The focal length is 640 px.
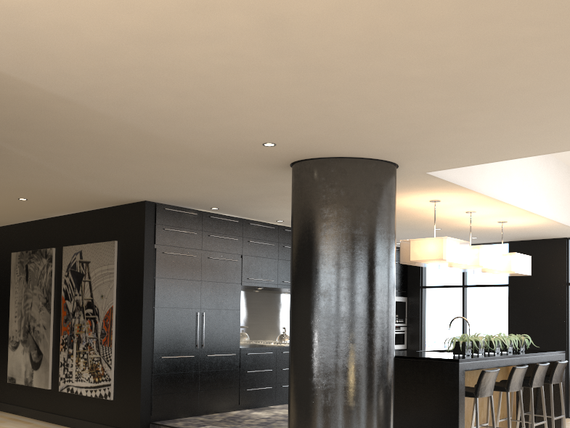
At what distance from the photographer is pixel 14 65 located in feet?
11.3

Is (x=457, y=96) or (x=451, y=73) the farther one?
(x=457, y=96)

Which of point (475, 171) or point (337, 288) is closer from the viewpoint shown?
point (337, 288)

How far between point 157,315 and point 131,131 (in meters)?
3.10

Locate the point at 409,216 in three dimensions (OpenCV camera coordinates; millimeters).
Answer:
(1564, 36, 8163)

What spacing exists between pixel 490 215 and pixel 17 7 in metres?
6.43

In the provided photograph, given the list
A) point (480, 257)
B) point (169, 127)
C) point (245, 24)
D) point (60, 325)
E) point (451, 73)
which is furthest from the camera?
point (60, 325)

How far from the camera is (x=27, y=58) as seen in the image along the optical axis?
3371mm

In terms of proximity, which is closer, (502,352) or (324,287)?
(324,287)

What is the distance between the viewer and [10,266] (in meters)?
9.20

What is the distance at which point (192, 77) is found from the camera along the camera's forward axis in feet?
11.9

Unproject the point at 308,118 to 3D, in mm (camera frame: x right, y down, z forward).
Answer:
(154, -618, 4305)

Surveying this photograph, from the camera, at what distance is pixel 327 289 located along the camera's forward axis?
5.14 m

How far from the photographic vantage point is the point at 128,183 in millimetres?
6394

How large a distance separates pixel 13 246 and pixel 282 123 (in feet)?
20.6

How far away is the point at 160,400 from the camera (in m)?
7.10

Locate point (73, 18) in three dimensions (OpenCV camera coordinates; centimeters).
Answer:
(-94, -86, 294)

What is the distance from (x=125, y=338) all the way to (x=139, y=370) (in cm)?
45

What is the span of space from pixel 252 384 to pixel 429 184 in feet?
12.1

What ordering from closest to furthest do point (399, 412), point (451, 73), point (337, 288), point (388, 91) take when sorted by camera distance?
1. point (451, 73)
2. point (388, 91)
3. point (337, 288)
4. point (399, 412)

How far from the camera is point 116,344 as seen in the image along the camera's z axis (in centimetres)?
732

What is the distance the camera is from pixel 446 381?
6082 mm

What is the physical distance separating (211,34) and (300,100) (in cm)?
100
